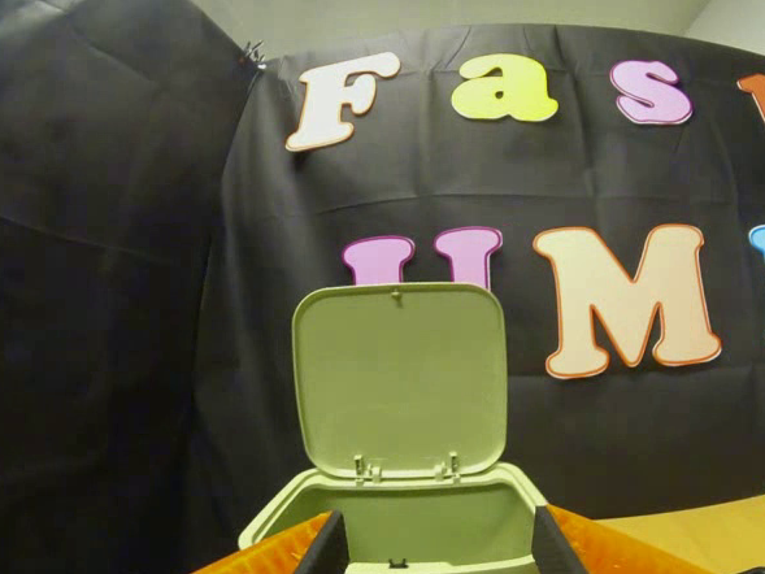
Operator: Is the bin lid at (396, 343)'s width under 40cm? Return JSON.
Robot: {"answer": true}
